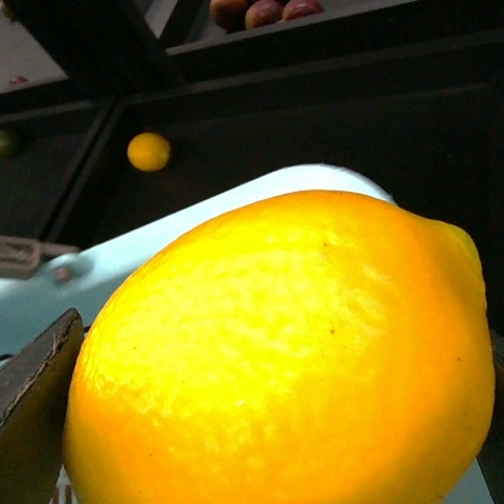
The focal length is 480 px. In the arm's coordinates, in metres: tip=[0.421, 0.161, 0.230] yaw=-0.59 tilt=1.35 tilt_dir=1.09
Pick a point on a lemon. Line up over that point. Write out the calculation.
Lemon: at (273, 371)
Where the gripper would land: (263, 328)
Error right in the image ≈ 0.010 m
Error up in the image ≈ -0.024 m
Image right, in the arm's axes = (cos(yaw), sin(yaw)) = (cos(-0.59), sin(-0.59)) = (0.831, -0.556)
Image up, in the arm's axes = (-sin(yaw), cos(yaw)) = (0.556, 0.831)
Move = error right × image right + error up × image up = 0.010 × (0.831, -0.556) + (-0.024) × (0.556, 0.831) = (-0.005, -0.026) m
Target = tip + move = (0.421, 0.161) + (-0.005, -0.026) = (0.416, 0.135) m
Length of the move = √((-0.005)² + (-0.026)²) = 0.026 m
Already lined up (within 0.02 m)? 0.026 ≥ 0.02, so no
